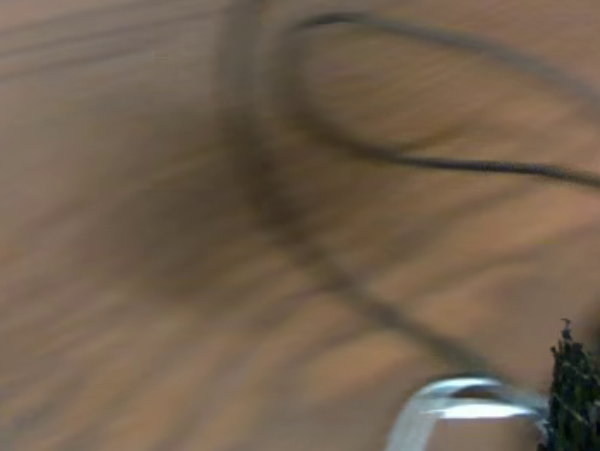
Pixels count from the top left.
Work out how far the surface at (x=590, y=49) is from the camera's viewpoint.

Estimated at 31.4 centimeters.

In the actual world, the surface at (x=454, y=324) is how far from the surface at (x=368, y=38)?

My estimate is 15.4 centimeters.

From where this photo was taken, how far away is the surface at (x=157, y=202)?

Somewhere near 25.5 centimeters.

Give the depth of the surface at (x=91, y=298) relative to the camera.

The depth is 23.6 centimeters.

